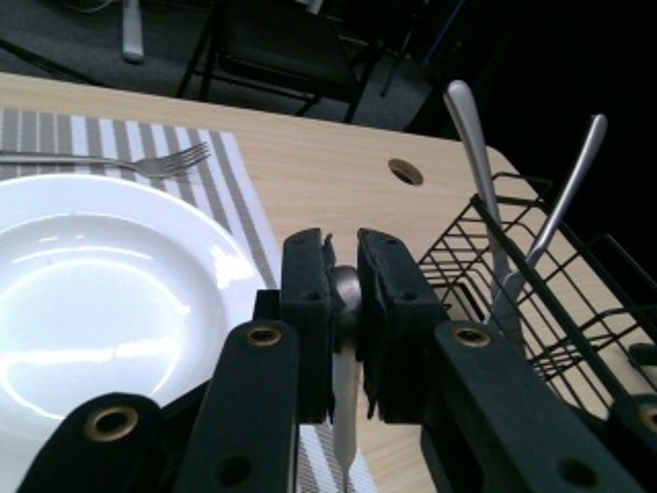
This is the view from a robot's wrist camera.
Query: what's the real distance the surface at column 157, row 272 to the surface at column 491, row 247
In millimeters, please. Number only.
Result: 227
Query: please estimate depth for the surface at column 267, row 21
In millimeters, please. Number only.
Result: 1210
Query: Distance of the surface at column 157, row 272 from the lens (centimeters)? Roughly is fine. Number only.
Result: 30
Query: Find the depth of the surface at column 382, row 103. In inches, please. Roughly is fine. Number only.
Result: 85
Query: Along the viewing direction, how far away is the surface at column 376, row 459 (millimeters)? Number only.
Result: 288
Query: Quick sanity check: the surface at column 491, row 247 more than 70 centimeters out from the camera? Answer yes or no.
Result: No
